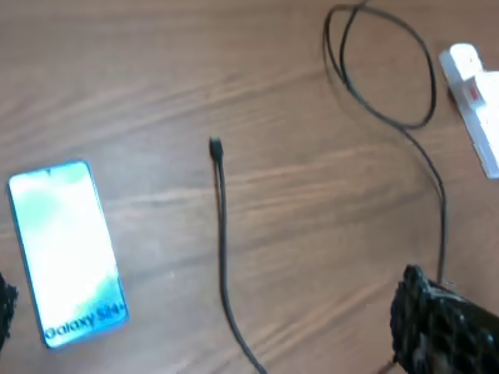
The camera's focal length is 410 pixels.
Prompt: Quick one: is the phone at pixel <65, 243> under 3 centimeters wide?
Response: No.

